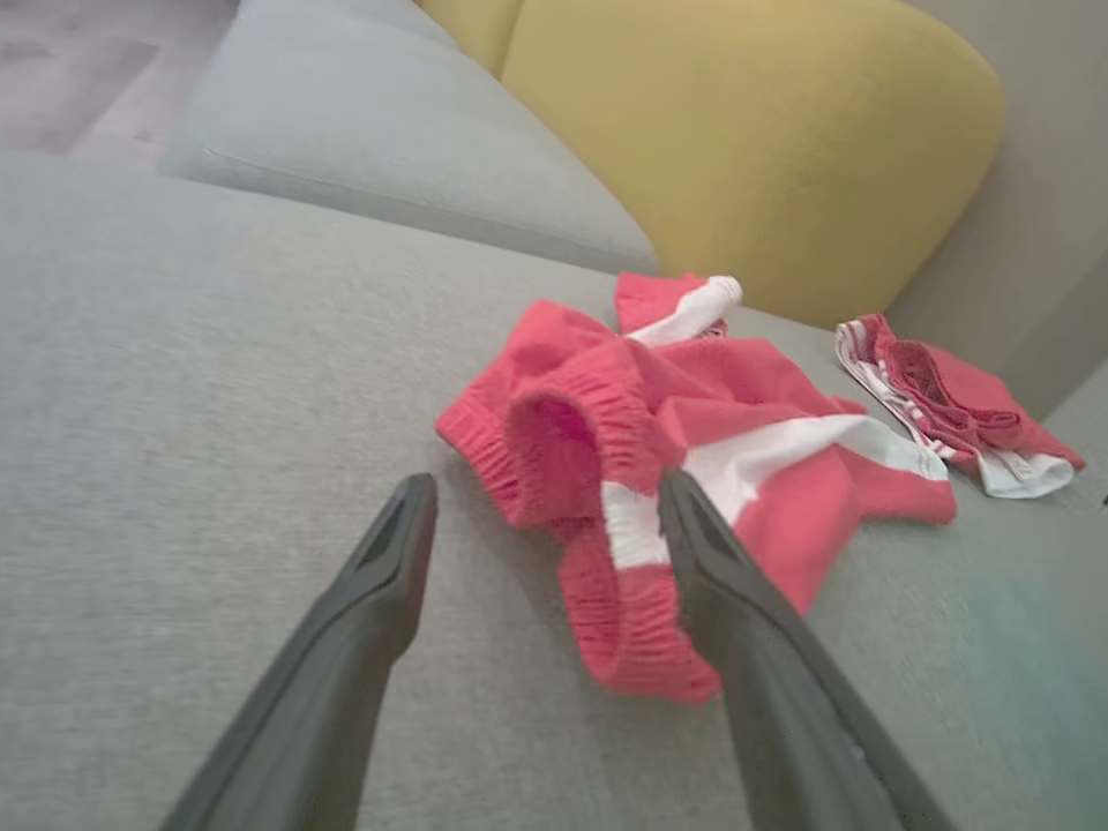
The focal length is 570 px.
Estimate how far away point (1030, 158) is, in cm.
67.4
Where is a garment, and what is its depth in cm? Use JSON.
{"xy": [592, 407], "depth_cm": 13.7}
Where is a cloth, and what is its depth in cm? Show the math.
Location: (951, 402)
Edges: (842, 324), (1061, 487)
Apparent size = √((1061 - 842)² + (487 - 324)²) = 273 px
Real size ≈ 20.8 cm
Depth = focal length × real size / apparent size = 570 × 20.8 / 273 = 43.4 cm
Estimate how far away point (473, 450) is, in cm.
19.0
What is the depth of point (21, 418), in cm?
17.1
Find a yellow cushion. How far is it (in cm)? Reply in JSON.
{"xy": [781, 122], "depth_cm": 62.9}
